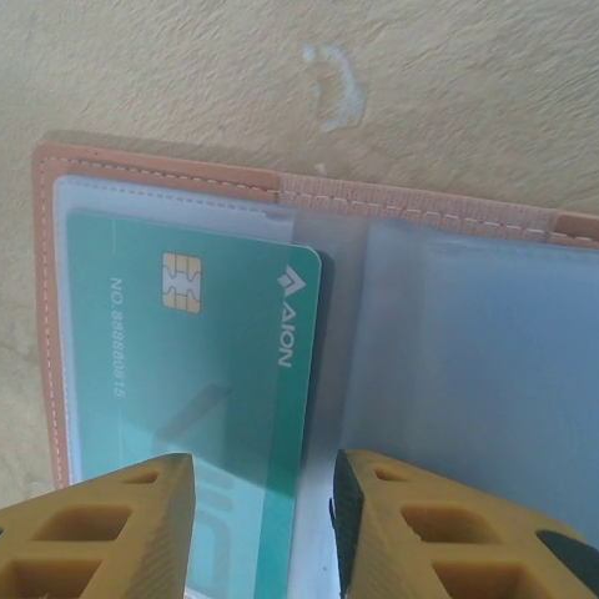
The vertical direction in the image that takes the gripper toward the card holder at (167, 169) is up.
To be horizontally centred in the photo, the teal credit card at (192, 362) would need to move right.
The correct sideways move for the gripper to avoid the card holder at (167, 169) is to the right.
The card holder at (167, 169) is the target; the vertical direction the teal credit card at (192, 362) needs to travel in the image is up.
